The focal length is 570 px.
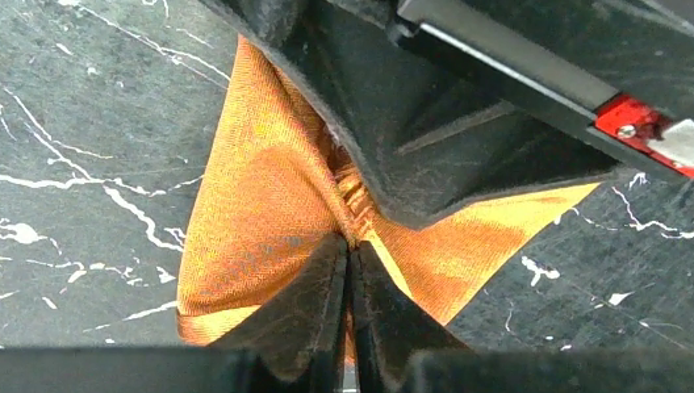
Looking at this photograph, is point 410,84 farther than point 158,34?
No

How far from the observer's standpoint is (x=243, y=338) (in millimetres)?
83

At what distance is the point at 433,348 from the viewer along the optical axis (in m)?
0.08

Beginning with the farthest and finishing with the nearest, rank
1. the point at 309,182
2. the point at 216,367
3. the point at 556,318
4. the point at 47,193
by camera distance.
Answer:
1. the point at 556,318
2. the point at 47,193
3. the point at 309,182
4. the point at 216,367

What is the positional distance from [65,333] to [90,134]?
0.217 ft

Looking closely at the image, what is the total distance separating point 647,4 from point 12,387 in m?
0.06

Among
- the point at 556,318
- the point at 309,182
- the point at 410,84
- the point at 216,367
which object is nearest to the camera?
the point at 216,367

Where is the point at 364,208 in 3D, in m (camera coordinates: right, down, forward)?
(0.005, 0.003, 0.146)

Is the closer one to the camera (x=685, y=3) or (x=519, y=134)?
(x=685, y=3)

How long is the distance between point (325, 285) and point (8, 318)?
0.407ft

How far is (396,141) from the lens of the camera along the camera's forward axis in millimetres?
120

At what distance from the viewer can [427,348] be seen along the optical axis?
0.08 metres

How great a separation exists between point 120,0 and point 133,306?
0.09 m

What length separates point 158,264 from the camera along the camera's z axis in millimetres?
177

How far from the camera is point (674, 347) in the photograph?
0.706 ft

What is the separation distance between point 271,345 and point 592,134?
0.05 meters

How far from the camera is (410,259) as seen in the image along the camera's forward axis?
0.514 feet

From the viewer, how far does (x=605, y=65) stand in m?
0.06

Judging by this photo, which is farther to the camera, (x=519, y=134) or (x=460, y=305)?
(x=460, y=305)

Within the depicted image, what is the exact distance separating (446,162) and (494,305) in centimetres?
9.3

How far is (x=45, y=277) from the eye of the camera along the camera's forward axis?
0.570 feet

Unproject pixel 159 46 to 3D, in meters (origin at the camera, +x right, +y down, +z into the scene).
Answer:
(-0.051, -0.041, 0.154)

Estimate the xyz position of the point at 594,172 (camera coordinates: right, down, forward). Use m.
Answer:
(0.042, -0.004, 0.096)
